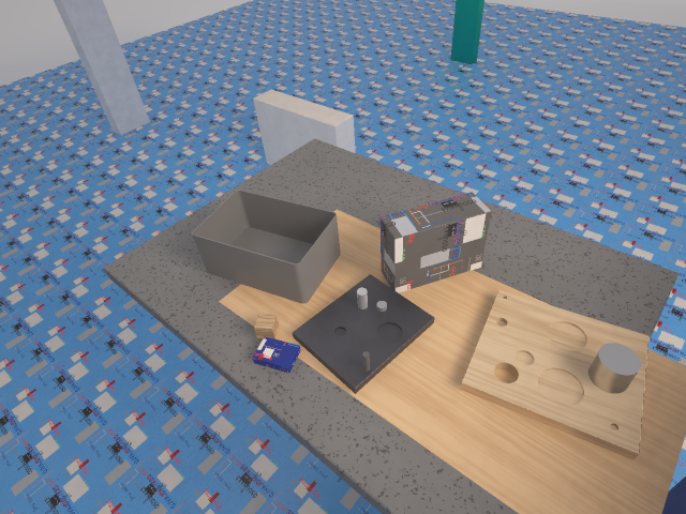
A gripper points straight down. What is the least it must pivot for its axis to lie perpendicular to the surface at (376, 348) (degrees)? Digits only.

0

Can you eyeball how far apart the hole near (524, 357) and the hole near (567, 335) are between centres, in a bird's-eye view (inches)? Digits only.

2.9

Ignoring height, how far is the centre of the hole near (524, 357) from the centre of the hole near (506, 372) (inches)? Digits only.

1.4

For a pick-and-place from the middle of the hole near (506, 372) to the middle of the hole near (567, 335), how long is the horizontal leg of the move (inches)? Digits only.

4.2

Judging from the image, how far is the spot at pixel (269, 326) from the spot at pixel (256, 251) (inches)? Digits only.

7.7

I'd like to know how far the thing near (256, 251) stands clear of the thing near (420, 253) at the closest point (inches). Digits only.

3.2

